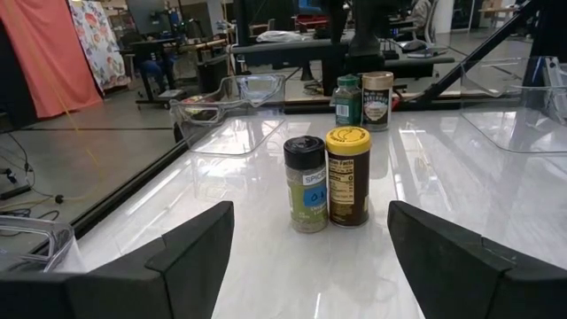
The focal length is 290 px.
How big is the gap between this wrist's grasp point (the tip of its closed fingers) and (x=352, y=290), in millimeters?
189

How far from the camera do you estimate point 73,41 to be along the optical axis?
4.286m

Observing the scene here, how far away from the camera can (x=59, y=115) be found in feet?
15.052

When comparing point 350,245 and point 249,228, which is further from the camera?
point 249,228

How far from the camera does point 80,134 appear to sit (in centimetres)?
385.9

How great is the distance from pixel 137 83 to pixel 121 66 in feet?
1.683

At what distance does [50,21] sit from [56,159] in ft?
7.406

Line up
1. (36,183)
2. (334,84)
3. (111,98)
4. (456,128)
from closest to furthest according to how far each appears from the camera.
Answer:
(456,128)
(334,84)
(36,183)
(111,98)

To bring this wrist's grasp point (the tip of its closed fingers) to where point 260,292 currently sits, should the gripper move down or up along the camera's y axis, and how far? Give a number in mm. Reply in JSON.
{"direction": "down", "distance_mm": 105}

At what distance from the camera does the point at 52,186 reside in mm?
2576

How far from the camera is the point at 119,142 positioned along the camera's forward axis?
344.7 cm

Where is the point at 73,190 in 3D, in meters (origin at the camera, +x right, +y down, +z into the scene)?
(-1.829, 0.249, 2.452)

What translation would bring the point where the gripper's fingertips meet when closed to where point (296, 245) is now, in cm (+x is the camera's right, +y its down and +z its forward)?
(0.2, 7.4, 21.3)

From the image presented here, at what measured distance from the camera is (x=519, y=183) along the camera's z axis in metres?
0.378

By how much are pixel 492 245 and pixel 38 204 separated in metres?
3.067

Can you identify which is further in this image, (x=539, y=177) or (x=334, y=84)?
(x=334, y=84)

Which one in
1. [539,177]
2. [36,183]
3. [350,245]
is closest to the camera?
[350,245]

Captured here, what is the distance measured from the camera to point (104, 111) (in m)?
4.862

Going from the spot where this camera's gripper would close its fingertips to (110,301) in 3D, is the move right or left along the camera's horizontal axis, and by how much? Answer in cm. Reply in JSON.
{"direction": "left", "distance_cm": 3.7}

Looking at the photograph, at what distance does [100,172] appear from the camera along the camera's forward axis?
275.2 cm

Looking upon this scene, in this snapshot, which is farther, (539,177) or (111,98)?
(111,98)

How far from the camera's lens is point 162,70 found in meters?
4.645

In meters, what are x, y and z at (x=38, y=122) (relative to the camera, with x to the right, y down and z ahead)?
(-3.846, -0.613, 4.412)

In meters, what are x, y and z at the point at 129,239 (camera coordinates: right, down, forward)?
(-0.198, 0.098, 0.362)

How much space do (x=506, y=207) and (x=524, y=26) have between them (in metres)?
0.497

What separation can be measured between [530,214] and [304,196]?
260 millimetres

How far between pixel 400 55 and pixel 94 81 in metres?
5.146
